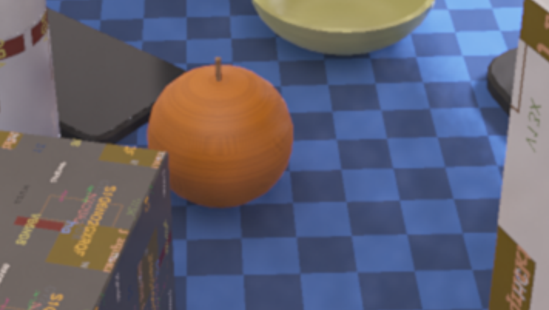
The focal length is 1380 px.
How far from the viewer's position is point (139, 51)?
0.657 metres

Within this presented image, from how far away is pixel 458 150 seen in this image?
0.607 m

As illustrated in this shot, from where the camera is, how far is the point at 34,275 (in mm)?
425

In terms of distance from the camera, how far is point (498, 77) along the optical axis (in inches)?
25.02

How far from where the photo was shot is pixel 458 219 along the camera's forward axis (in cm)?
56.9

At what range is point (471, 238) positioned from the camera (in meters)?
0.559

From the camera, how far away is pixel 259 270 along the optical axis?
0.542 metres
